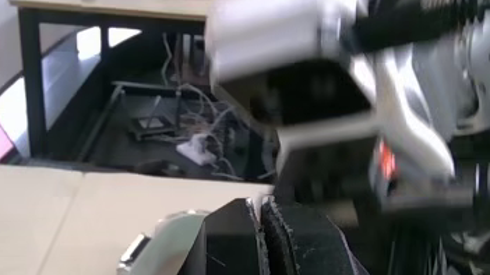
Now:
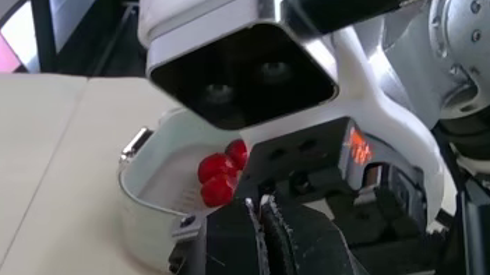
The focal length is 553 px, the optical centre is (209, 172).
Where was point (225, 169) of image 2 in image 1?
out of view
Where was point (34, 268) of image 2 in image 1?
out of view
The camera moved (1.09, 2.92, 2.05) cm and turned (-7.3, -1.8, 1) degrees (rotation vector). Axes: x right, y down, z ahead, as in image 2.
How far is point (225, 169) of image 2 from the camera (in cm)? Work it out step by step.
In image 1: out of view, so can't triangulate
Estimated depth ≈ 43.5 cm
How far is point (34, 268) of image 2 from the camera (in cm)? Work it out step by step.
In image 1: out of view, so can't triangulate
Estimated depth ≈ 41.2 cm
